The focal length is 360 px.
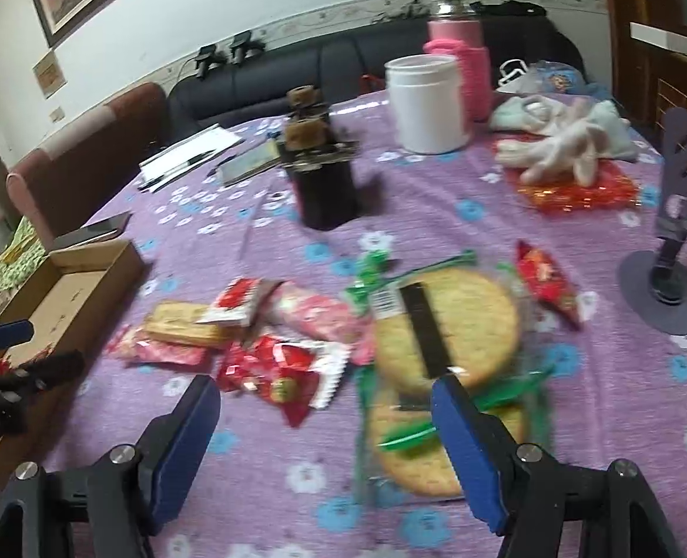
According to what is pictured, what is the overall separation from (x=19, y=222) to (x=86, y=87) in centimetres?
165.6

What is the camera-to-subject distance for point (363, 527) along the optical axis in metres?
0.14

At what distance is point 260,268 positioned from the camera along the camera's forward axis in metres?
0.30

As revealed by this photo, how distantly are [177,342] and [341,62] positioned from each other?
4.432 feet

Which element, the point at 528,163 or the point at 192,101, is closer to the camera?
the point at 528,163

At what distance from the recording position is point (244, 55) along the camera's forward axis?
136.0 centimetres

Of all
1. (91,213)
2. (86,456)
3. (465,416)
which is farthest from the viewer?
(91,213)

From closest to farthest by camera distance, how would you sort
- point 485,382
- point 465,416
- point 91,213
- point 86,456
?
point 465,416 < point 485,382 < point 86,456 < point 91,213

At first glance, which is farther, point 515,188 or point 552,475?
point 515,188

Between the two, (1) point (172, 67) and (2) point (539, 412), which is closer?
(2) point (539, 412)

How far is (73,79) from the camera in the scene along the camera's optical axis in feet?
5.21

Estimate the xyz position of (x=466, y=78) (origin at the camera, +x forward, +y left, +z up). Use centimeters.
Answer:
(39.2, -15.9, 25.6)

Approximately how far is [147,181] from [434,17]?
1.822 ft

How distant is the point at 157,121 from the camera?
158.3 centimetres

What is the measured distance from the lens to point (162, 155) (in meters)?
0.65

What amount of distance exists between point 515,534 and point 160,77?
219.3 cm

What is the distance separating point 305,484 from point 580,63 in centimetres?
163.4

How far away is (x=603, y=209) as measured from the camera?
24.5 cm

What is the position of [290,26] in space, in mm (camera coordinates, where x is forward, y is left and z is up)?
(1357, 228, 1169)

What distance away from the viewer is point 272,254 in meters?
0.31

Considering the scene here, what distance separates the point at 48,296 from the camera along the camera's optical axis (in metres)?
0.37

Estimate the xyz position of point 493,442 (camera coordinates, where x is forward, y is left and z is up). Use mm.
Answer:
(78, -38, -40)

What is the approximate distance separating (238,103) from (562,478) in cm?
164.0
